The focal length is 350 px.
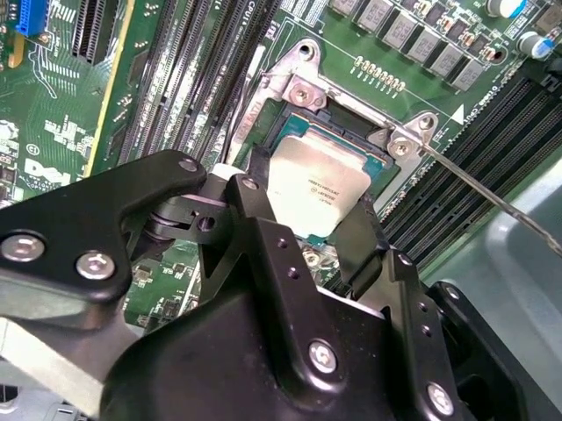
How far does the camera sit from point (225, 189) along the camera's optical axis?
0.368ft

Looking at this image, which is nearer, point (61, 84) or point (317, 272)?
point (61, 84)

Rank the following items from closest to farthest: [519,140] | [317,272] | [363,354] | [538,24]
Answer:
[363,354], [538,24], [519,140], [317,272]

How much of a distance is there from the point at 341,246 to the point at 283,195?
3.3 centimetres

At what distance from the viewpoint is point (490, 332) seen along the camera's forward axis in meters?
0.10

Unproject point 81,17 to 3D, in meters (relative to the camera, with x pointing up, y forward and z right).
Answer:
(0.060, 0.108, -0.062)

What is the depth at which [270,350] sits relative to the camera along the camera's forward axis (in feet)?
0.21

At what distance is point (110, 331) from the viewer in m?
0.06

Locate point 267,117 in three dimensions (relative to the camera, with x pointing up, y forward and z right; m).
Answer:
(0.036, 0.137, -0.005)

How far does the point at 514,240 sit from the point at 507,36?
8.9 centimetres

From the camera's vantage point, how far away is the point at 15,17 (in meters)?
0.11

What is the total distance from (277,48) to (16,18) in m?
0.08

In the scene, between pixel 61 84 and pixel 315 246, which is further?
pixel 315 246

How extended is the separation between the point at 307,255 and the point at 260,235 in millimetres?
94

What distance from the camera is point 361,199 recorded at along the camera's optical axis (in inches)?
5.86

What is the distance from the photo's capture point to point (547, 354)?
0.13m

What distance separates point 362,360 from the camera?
7.5 centimetres

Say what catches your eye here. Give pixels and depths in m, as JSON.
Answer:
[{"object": "cpu", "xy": [318, 186], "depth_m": 0.146}]
